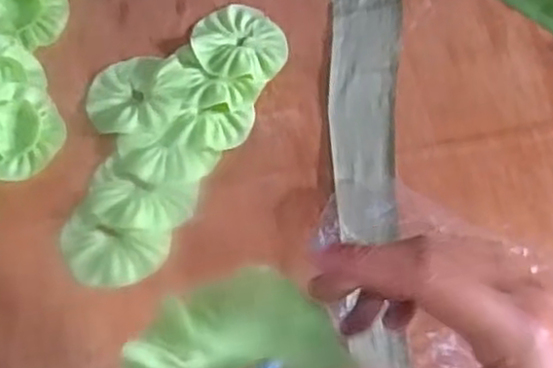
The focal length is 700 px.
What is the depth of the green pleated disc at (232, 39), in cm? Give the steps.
Endpoints: (188, 44), (288, 44)
True size ≈ 7.7 cm
Size in the image = 288 - 188 = 100 px
Distance from the camera = focal length · true size / size in the image = 700 · 7.7 / 100 = 53.9 cm
